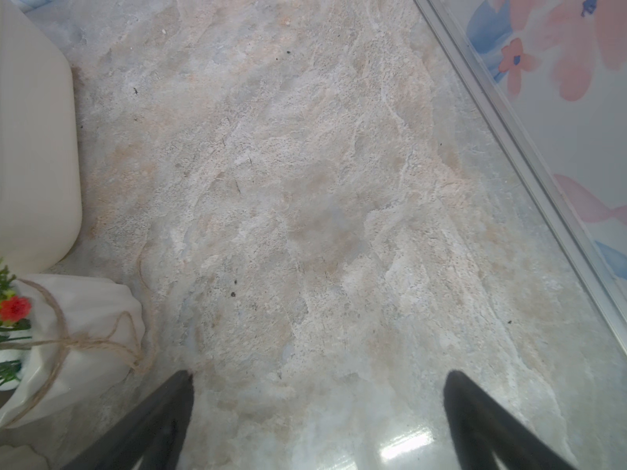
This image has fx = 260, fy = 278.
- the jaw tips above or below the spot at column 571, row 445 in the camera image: above
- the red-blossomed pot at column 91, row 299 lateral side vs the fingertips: left
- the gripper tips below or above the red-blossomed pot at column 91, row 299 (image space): below
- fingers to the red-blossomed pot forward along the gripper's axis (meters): 0.10
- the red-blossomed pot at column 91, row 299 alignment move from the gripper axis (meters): left: 0.18, down: 0.05
